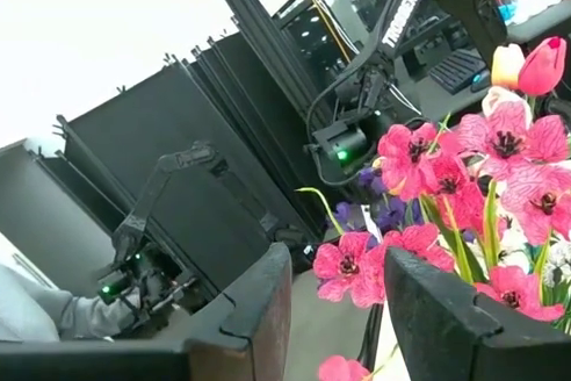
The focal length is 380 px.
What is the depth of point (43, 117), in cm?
291.4
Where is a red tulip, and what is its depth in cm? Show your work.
Position in the image: (541, 72)
Opposite edges: (526, 58), (562, 74)
Span in the image = √((562 − 526)² + (74 − 58)²) = 39 px
Real span ≈ 3.1 cm
Depth = focal length × real span / span in the image = 380 × 3.1 / 39 = 30.2 cm
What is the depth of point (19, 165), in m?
2.918
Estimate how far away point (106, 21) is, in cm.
283.0
